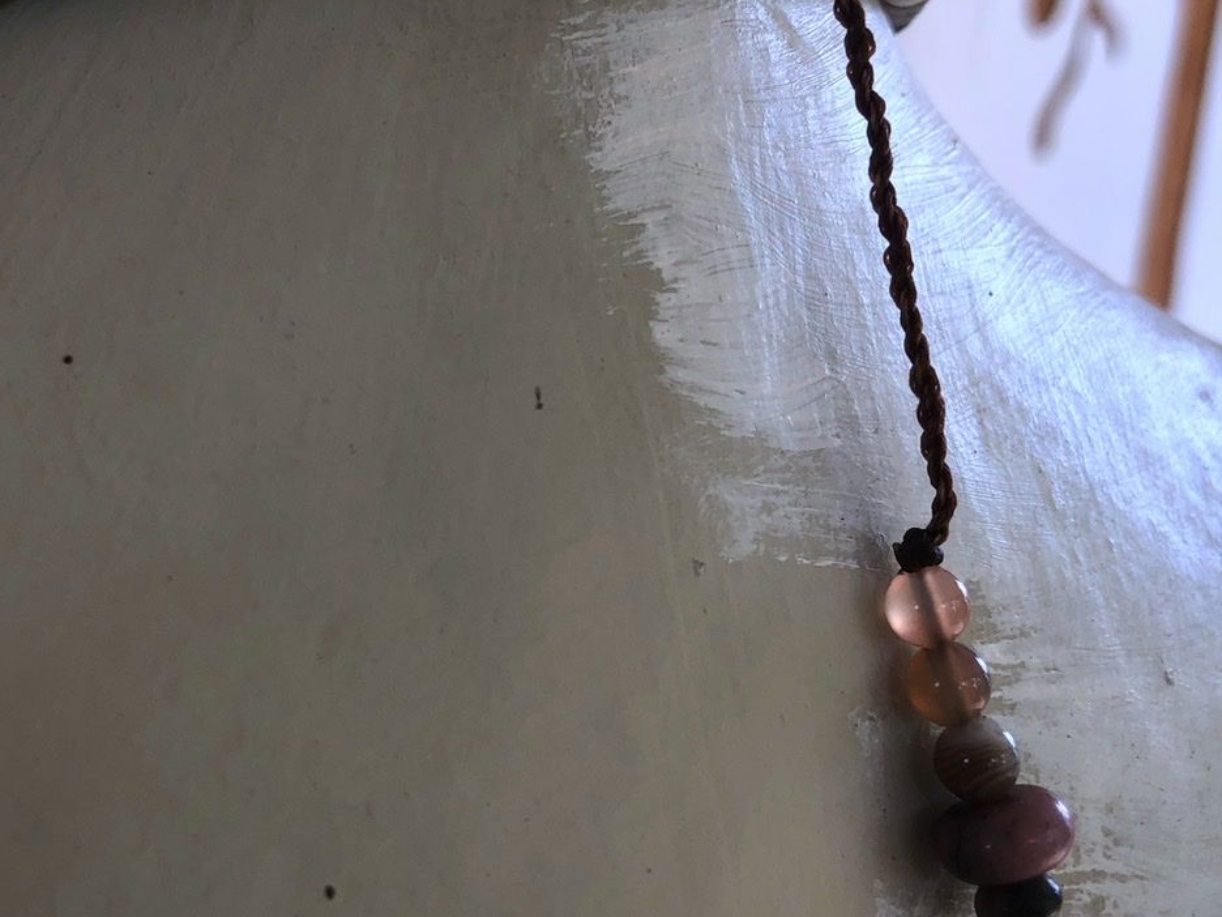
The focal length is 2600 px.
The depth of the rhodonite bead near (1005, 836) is 24.1 cm.
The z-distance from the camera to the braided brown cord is 26.8 cm.
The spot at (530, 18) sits 28.0 cm from the camera.
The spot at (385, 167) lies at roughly 27.1 cm from the camera.
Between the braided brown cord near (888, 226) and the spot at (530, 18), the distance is 4.4 cm.
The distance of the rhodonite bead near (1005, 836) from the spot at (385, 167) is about 9.1 cm.
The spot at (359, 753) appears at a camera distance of 24.3 cm.
